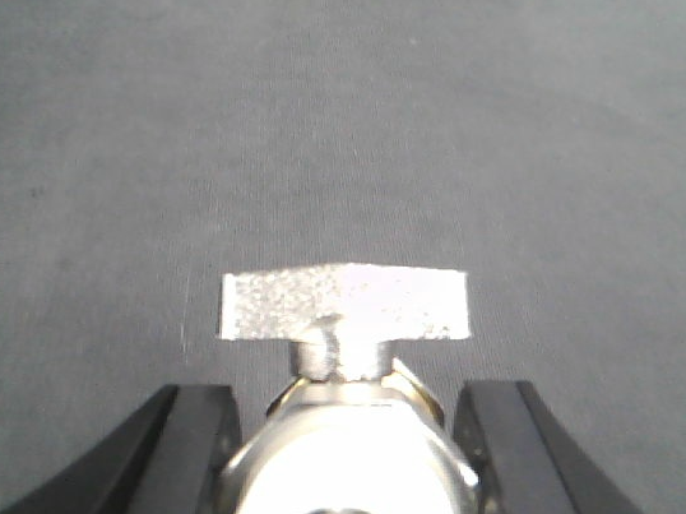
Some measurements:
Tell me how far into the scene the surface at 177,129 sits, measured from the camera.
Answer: ~50.5 centimeters.
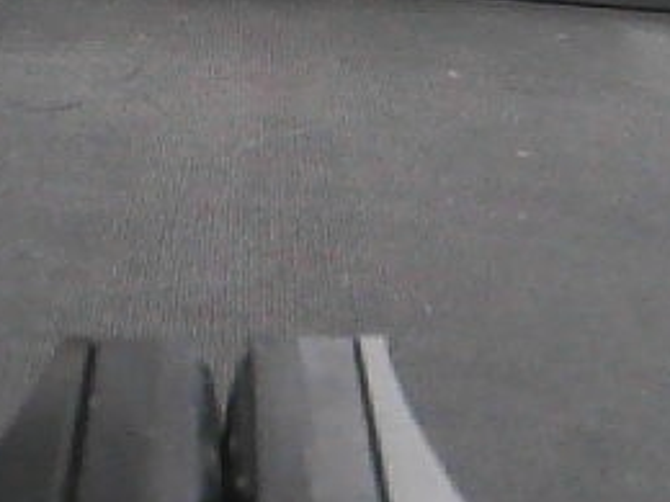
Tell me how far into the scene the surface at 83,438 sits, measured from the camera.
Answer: ~9.5 centimeters.
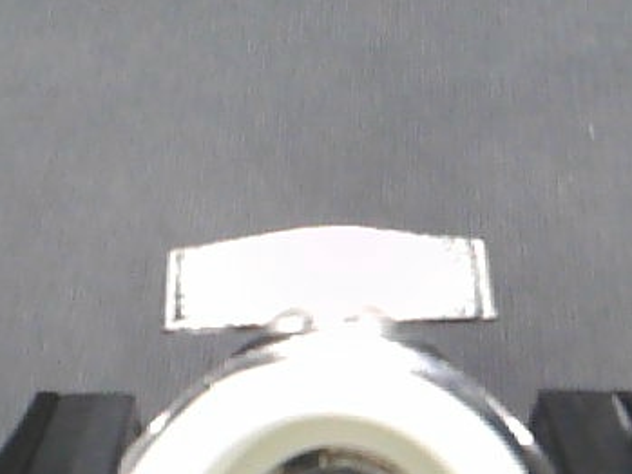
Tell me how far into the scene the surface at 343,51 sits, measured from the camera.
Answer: ~42.9 centimeters.
